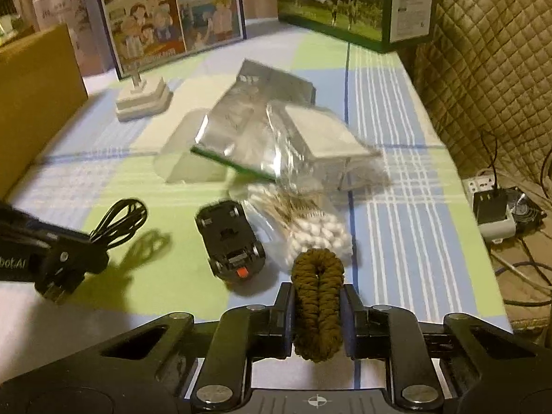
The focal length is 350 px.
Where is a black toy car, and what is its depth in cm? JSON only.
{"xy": [235, 251], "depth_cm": 20.4}
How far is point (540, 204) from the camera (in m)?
0.680
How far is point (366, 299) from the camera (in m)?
0.199
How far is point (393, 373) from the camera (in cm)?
6.4
